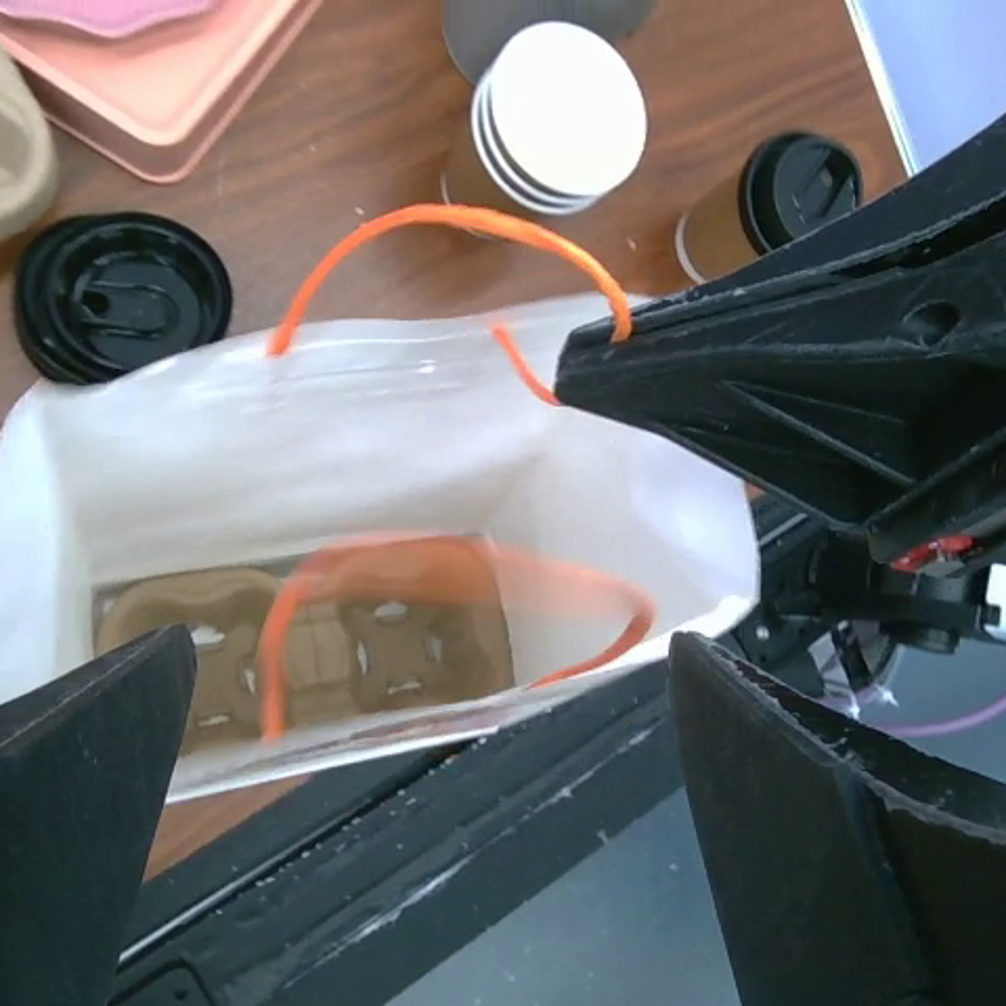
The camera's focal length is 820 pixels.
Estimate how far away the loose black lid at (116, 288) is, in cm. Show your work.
True size ≈ 10.0 cm
Opposite edges: (15, 327), (215, 251)
Size in pixels = √((215 − 15)² + (327 − 251)²) = 214 px
Depth = focal length × true size ÷ size in pixels = 820 × 10.0 ÷ 214 = 38.3 cm
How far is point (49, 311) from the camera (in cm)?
38.0
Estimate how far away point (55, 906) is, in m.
0.098
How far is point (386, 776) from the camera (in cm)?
50.5
